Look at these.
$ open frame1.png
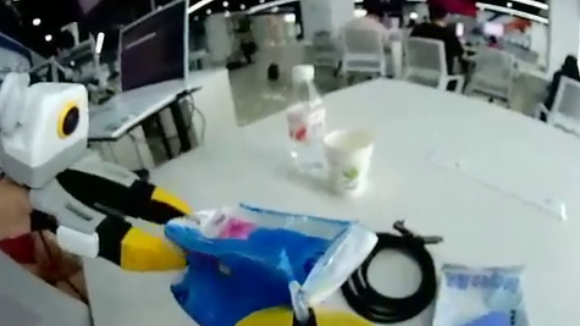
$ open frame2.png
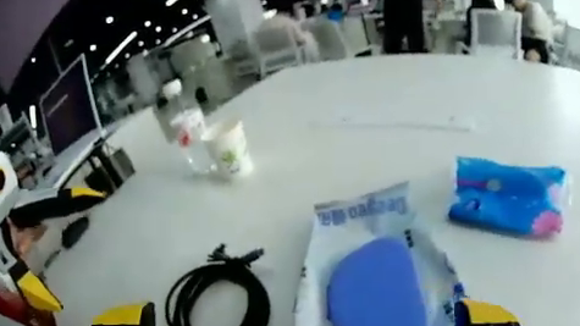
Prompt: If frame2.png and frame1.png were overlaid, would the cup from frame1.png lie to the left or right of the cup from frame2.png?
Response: Right.

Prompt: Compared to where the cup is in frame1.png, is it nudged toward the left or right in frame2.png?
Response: Left.

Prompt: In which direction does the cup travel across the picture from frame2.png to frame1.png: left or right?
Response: Right.

